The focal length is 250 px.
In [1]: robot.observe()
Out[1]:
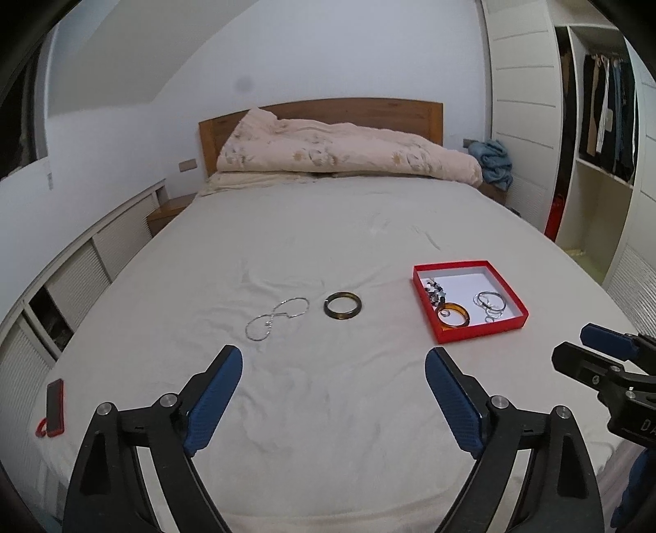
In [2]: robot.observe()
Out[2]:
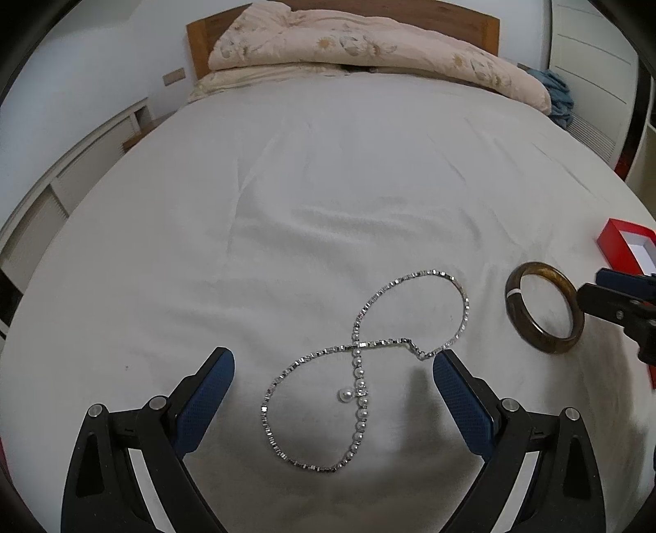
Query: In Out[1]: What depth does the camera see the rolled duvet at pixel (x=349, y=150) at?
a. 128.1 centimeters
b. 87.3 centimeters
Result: a
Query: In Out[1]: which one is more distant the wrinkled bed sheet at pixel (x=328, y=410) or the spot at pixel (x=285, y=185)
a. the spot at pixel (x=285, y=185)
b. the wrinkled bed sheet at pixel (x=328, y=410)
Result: a
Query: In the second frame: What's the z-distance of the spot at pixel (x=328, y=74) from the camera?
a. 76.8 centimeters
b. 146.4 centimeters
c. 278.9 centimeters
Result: a
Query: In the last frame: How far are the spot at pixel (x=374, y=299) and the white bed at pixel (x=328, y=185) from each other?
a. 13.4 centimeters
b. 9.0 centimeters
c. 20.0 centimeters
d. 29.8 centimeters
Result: a
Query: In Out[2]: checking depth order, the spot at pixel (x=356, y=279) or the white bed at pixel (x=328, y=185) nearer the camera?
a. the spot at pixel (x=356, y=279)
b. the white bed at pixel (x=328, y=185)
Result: a
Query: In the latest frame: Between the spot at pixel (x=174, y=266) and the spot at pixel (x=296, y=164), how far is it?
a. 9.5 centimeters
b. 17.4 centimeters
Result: b
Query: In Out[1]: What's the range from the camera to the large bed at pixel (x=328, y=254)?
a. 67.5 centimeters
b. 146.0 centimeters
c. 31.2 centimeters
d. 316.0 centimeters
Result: a
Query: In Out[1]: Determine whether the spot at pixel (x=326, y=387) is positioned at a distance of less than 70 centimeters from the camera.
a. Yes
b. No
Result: a
